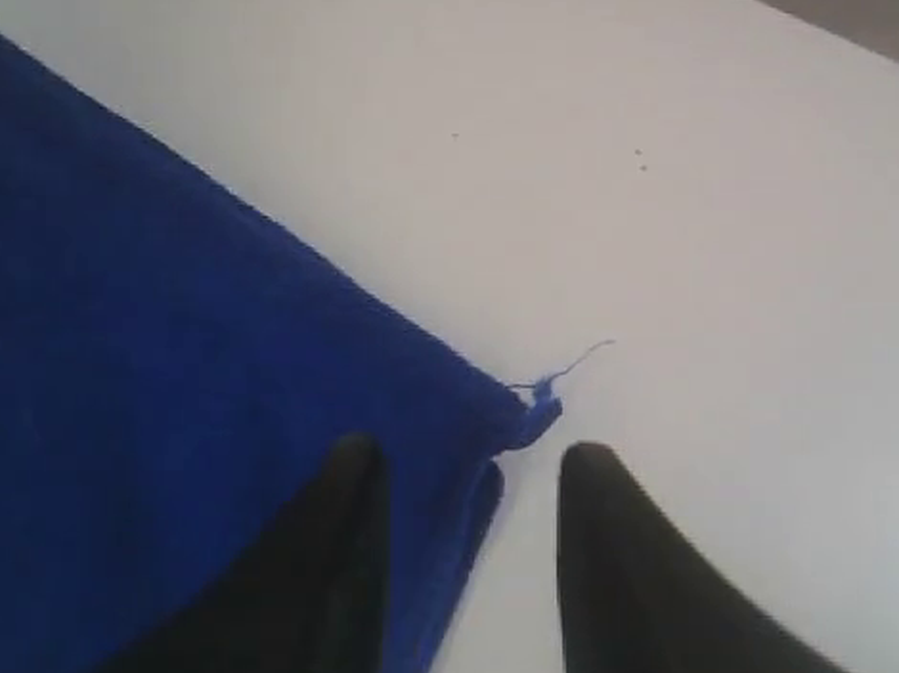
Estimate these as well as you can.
> Along the gripper's forward direction, how far do the fingertips have left to the towel seen at column 94, row 283 (cm)? A rough figure will do.
About 15 centimetres.
> Relative to the gripper, is the towel seen at column 94, row 283 on the left?
yes
